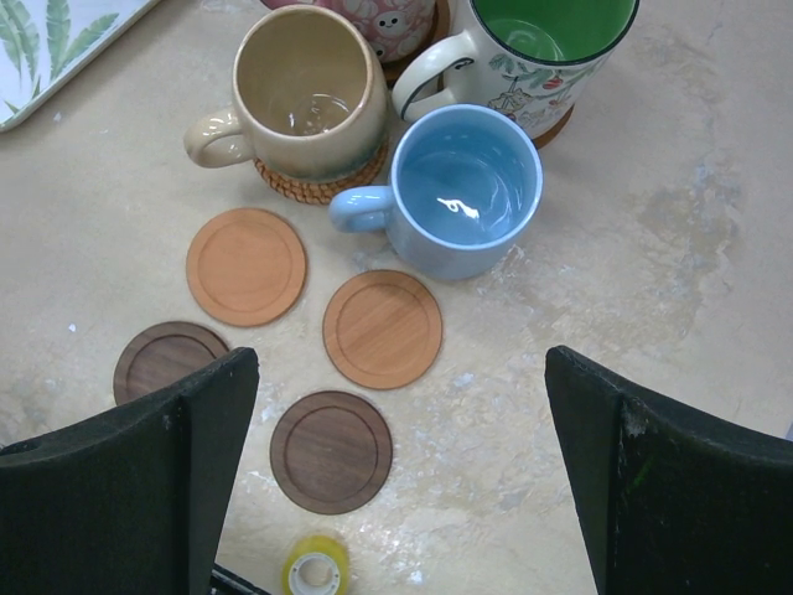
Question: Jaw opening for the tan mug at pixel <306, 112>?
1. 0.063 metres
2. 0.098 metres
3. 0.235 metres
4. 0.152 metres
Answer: 2.

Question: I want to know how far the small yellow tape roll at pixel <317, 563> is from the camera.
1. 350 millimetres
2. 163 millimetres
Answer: 1.

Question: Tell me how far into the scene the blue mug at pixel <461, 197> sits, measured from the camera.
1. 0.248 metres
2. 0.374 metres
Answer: 2.

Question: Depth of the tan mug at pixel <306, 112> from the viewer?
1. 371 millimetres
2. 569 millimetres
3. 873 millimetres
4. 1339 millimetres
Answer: 1.

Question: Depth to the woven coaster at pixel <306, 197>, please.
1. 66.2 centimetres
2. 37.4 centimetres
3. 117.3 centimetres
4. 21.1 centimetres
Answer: 2.

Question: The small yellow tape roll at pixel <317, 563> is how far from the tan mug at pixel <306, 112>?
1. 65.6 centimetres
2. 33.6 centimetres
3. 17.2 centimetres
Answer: 2.

